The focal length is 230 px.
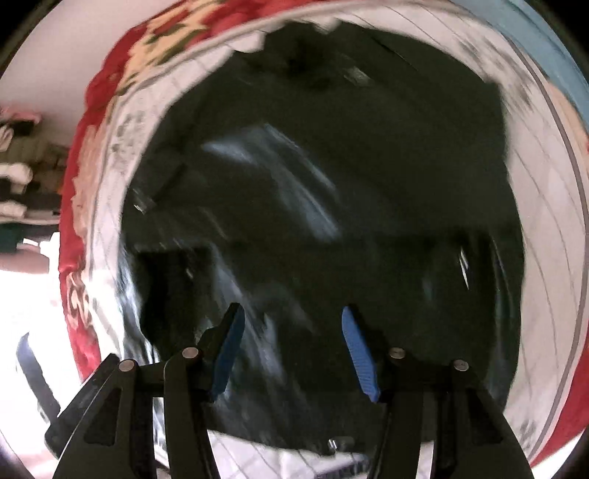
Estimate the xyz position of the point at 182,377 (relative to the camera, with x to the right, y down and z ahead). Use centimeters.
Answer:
(-3.5, 4.0, 5.7)

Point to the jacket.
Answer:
(313, 184)

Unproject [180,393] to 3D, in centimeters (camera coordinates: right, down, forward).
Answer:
(-3.4, 4.2, 5.1)

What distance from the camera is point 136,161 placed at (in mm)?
162

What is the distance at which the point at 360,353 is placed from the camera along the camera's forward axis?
85mm

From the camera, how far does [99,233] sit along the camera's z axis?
0.572 ft

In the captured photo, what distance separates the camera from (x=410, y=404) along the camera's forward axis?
0.049 meters

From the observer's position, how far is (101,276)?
6.85 inches

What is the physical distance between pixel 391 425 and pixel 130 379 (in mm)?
81

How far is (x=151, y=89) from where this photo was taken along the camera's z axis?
16.5 centimetres

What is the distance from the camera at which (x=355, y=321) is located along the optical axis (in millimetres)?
100

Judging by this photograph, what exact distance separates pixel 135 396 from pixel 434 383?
0.325ft

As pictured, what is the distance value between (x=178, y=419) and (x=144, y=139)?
221 millimetres

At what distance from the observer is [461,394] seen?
0.155ft
